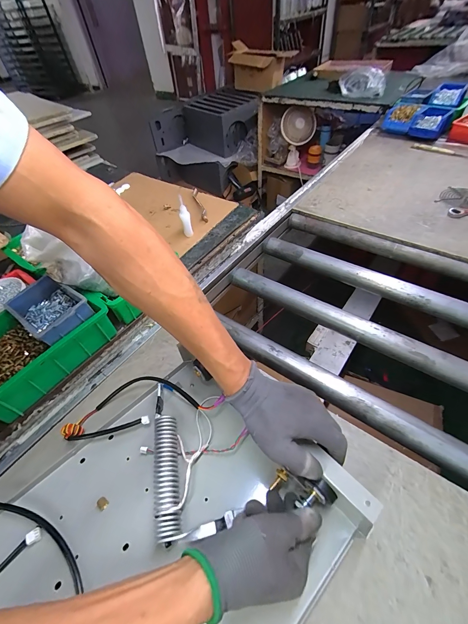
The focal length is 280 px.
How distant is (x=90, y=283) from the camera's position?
1.676ft

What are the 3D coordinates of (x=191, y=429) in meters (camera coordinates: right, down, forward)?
(-0.063, 0.175, 0.408)

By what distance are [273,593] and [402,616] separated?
0.549 feet

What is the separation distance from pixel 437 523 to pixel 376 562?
0.293 feet

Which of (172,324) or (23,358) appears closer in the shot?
(172,324)

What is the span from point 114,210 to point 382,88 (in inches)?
64.42

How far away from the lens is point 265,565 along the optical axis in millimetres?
233

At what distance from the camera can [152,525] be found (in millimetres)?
344

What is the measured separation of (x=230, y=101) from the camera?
1.957 m

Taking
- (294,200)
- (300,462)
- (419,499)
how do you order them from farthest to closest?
(294,200)
(419,499)
(300,462)

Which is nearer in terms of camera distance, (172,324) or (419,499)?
(172,324)

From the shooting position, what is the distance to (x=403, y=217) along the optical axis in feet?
2.359

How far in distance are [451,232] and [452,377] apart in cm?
39.3

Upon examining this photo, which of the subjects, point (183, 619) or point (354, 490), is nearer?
point (183, 619)

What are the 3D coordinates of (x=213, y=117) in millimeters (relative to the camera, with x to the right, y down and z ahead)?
(-140, -1345, 1902)

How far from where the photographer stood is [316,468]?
284 millimetres

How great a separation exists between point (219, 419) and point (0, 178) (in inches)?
14.76

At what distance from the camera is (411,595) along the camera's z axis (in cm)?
29.4

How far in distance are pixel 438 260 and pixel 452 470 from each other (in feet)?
1.492

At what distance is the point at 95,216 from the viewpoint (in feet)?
0.807

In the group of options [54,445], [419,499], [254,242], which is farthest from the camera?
[254,242]

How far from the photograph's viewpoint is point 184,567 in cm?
23.2

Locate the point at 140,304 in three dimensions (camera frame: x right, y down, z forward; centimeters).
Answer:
(-9.9, -0.8, 29.2)
